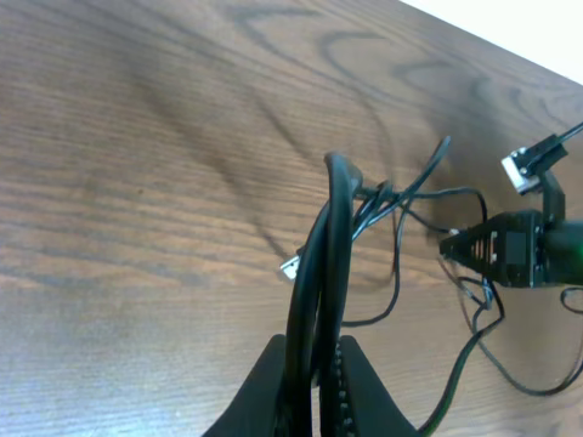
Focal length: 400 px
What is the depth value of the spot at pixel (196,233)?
Looks like 31.8 centimetres.

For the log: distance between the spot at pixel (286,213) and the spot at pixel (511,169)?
Around 21.1 centimetres, point to point.

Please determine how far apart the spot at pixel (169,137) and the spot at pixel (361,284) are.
21.8 centimetres or so.

